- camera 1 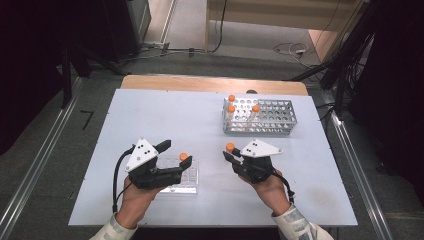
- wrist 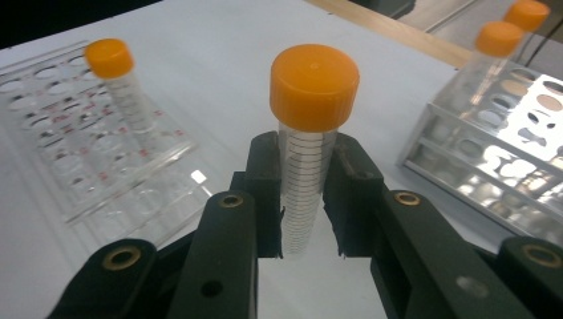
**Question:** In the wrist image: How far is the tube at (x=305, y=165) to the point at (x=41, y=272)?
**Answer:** 214 mm.

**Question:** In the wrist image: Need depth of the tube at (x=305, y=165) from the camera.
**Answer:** 80 mm.

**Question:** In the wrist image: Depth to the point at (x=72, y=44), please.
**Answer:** 358 mm.

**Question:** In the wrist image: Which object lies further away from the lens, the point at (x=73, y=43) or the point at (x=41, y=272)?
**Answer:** The point at (x=73, y=43).

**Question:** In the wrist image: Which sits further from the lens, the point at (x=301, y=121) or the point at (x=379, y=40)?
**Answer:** The point at (x=379, y=40).

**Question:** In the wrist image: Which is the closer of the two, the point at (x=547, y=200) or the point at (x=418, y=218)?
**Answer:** The point at (x=418, y=218).

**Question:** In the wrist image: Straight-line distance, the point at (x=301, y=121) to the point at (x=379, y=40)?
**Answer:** 389 mm.

